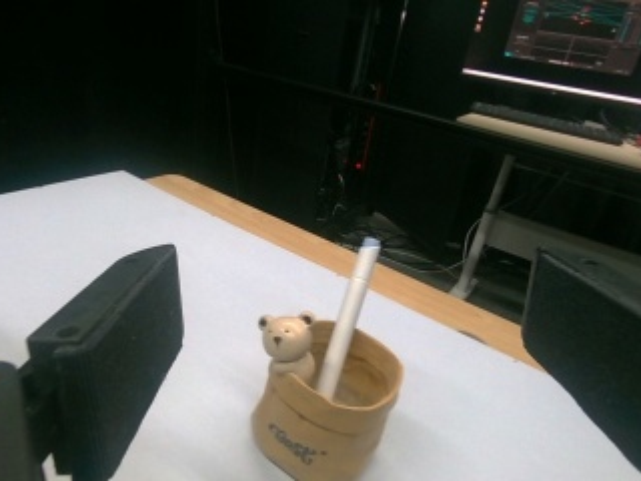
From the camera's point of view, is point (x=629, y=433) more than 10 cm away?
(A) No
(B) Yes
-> A
